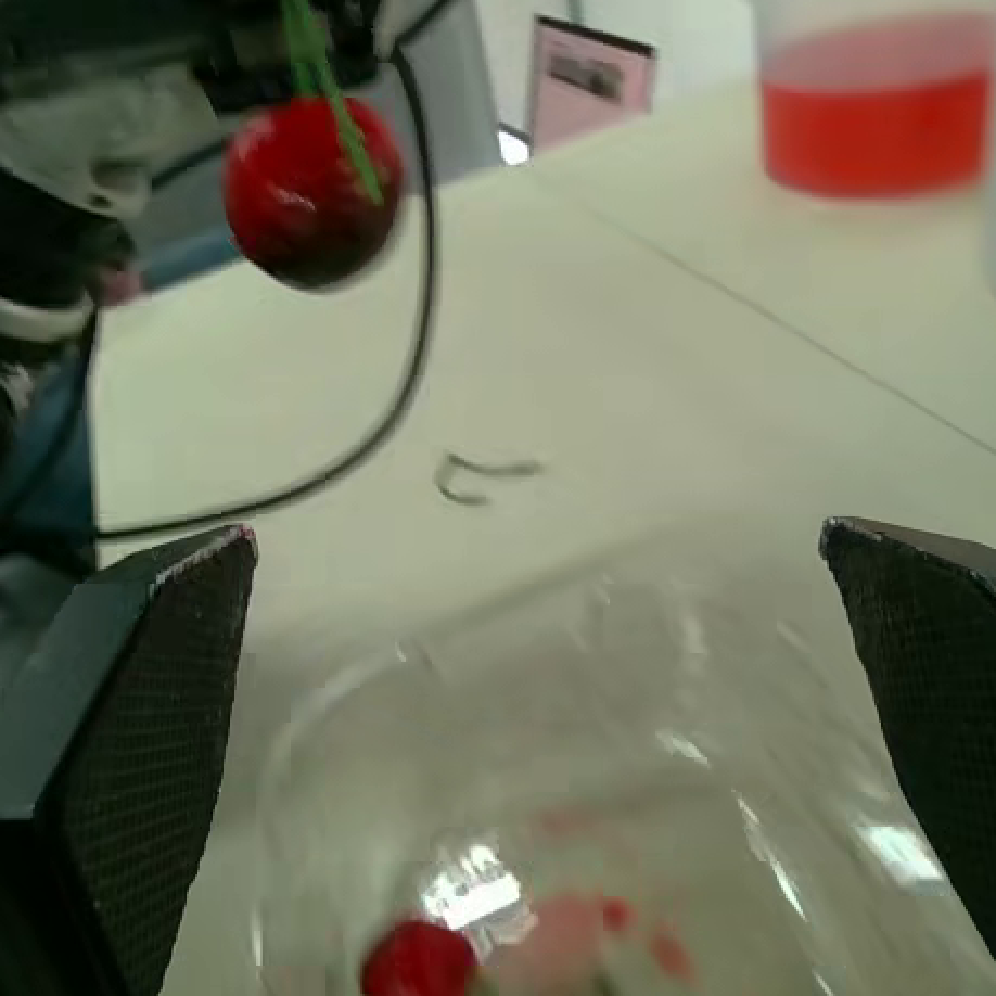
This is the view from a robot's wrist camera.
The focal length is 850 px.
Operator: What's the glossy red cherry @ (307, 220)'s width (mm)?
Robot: Around 31 mm
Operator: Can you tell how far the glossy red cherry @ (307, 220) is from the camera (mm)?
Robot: Around 148 mm
